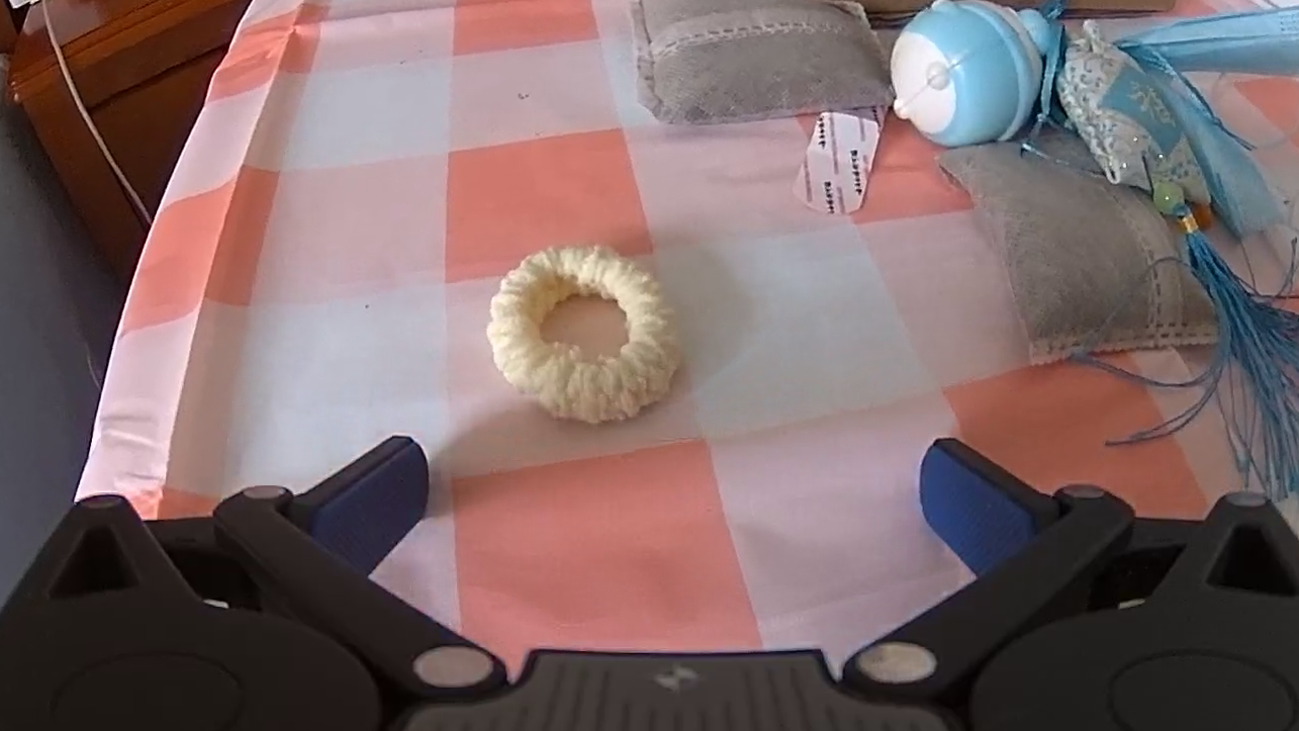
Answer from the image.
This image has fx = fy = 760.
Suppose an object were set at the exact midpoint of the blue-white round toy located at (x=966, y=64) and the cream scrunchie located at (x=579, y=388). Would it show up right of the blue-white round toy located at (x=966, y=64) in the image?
no
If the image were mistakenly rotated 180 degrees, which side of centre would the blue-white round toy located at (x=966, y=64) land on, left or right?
left
